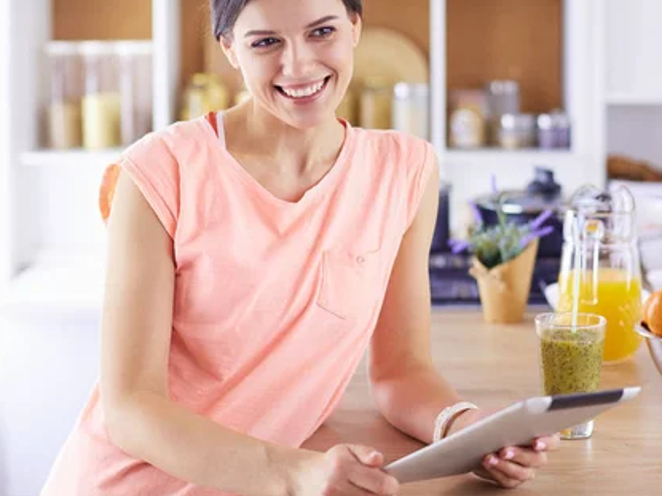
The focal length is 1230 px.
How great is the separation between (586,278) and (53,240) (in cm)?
288

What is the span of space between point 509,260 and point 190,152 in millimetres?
855

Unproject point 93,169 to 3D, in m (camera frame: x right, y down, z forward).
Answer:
(-0.85, -0.28, 4.39)

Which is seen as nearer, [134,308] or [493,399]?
[134,308]

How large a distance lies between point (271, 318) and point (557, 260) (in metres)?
1.27

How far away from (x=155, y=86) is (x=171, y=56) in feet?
0.43

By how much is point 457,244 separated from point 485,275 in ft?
1.30

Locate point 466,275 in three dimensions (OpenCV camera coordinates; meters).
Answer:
(0.29, 0.06, 2.58)

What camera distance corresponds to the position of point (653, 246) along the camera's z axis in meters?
2.62

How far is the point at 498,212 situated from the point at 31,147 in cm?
240

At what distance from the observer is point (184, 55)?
446cm

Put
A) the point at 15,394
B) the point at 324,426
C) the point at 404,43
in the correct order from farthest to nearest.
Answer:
the point at 404,43
the point at 15,394
the point at 324,426

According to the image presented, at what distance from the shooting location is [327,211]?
5.04 feet

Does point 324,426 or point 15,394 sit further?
point 15,394

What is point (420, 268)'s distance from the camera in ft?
5.29

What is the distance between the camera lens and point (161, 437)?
135 cm

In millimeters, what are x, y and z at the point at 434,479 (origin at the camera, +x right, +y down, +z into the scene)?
(113, 252, 1335)

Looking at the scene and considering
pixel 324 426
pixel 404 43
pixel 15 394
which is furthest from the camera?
pixel 404 43

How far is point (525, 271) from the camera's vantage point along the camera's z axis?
2178mm

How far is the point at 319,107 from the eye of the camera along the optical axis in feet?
4.86

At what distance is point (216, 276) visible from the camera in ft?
4.80

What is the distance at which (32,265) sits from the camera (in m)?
4.28
